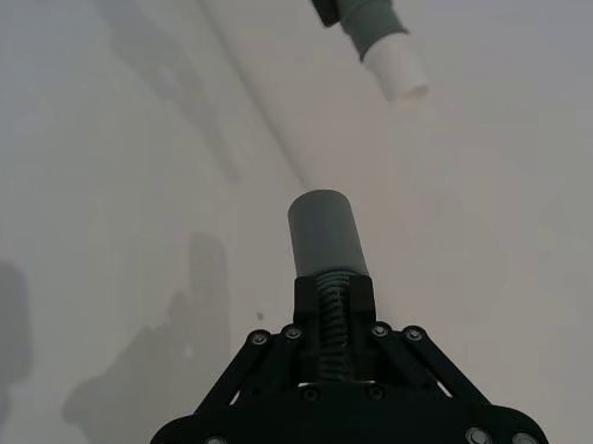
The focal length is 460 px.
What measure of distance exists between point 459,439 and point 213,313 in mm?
209

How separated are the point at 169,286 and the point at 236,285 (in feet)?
0.172

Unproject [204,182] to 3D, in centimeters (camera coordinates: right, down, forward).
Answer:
(-6.6, -2.9, 33.8)

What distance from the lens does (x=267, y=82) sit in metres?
0.392

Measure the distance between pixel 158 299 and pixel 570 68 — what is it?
15.00 inches

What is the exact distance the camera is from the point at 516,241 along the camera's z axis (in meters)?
0.398

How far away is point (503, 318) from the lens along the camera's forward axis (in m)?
0.392

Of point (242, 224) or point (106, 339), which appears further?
point (242, 224)

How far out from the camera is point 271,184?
38.1 cm

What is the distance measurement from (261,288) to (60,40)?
0.210 meters

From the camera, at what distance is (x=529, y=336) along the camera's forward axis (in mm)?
391

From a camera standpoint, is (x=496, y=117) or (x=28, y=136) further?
(x=496, y=117)

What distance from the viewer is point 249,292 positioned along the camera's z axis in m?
0.319

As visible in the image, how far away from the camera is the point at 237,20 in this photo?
15.12 inches

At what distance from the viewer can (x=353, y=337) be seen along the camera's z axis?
0.494 ft

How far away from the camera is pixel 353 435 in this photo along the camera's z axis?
0.103m

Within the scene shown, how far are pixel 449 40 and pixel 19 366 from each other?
1.332ft

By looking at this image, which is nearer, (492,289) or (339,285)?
(339,285)

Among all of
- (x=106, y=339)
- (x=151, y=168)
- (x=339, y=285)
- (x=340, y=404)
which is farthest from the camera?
(x=151, y=168)

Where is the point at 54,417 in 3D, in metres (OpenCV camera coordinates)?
(-0.101, 0.082, 0.194)

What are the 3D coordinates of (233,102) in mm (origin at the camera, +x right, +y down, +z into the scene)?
(-52, -99, 387)

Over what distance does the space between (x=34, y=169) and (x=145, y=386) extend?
12.8cm

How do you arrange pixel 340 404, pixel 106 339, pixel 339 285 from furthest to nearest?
pixel 106 339
pixel 339 285
pixel 340 404
